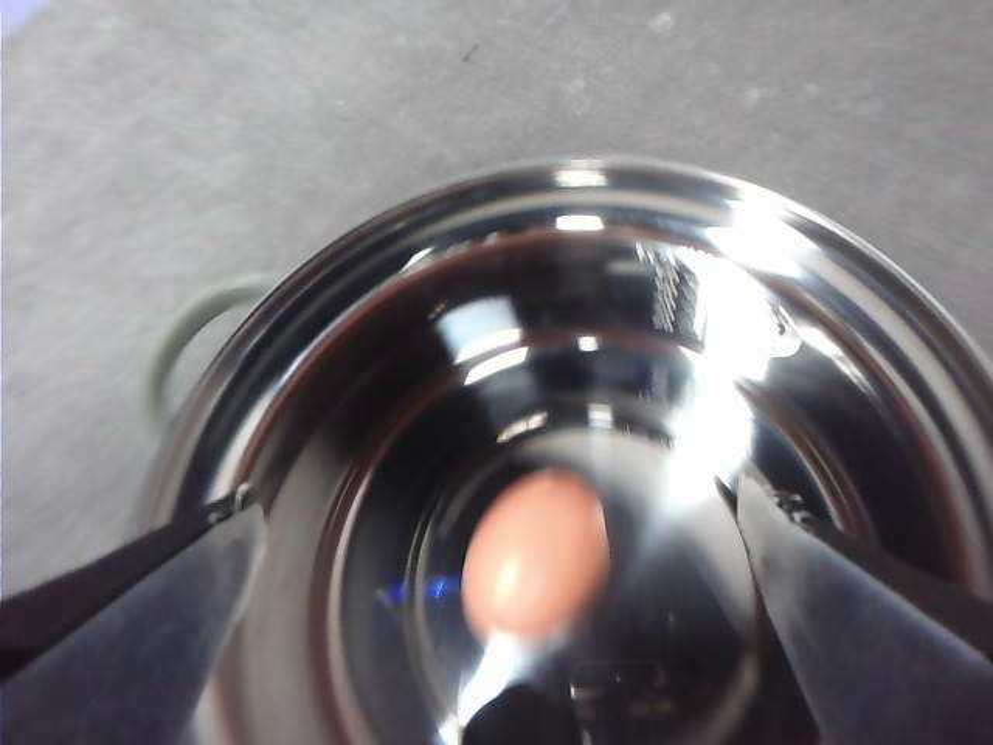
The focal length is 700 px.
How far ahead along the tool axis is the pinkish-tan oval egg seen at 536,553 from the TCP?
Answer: 7.2 cm
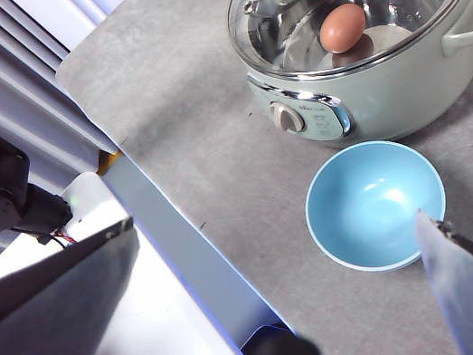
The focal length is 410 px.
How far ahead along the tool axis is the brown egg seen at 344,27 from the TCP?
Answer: 33.2 cm
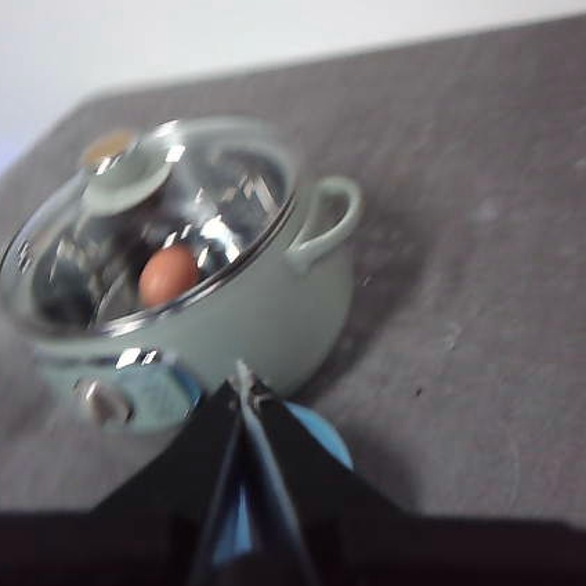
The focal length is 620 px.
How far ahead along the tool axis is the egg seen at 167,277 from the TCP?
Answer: 32.5 cm
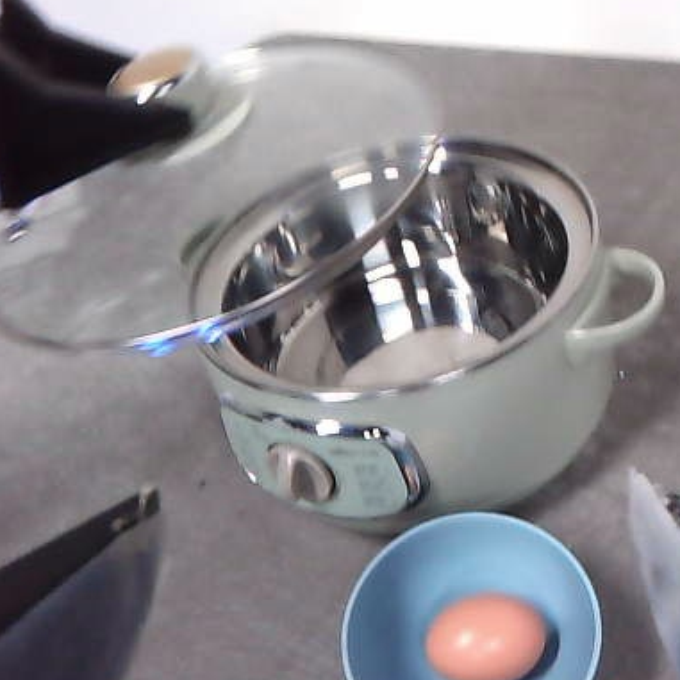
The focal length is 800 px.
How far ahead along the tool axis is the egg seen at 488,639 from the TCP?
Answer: 19.2 cm
